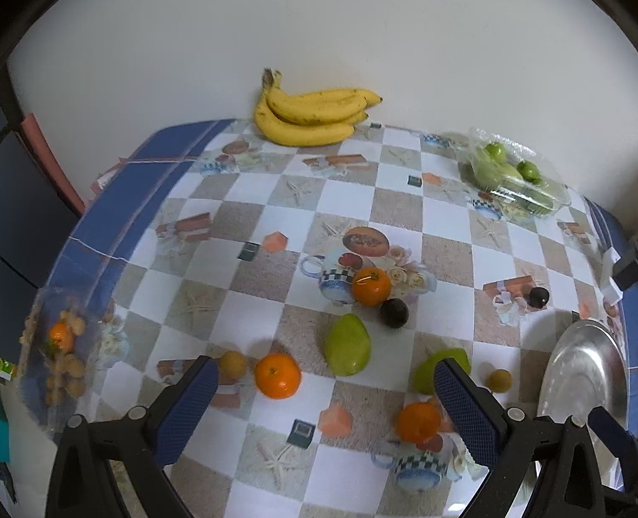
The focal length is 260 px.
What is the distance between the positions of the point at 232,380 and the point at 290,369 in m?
0.068

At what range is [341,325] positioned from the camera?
0.212 meters

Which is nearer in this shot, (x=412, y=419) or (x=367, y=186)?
(x=412, y=419)

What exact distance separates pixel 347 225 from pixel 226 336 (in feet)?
0.607

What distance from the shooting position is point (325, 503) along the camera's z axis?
5.87 inches

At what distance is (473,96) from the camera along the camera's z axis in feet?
1.095

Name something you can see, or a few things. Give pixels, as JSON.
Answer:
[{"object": "orange", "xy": [61, 335]}]

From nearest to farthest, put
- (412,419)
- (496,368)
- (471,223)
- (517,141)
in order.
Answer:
(412,419)
(496,368)
(471,223)
(517,141)

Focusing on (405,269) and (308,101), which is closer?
(405,269)

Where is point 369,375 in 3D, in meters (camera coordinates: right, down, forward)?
(0.045, 0.105, 0.215)

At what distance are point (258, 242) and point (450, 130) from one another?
16.02 inches

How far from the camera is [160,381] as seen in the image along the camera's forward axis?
0.214m

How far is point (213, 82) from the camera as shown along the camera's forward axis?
1.387 ft

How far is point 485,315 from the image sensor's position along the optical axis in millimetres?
235

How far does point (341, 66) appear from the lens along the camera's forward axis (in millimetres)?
365

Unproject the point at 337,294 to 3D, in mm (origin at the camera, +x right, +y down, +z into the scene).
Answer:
(19, 36, 261)

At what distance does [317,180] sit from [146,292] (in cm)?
27.3

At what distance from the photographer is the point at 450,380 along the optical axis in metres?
0.087
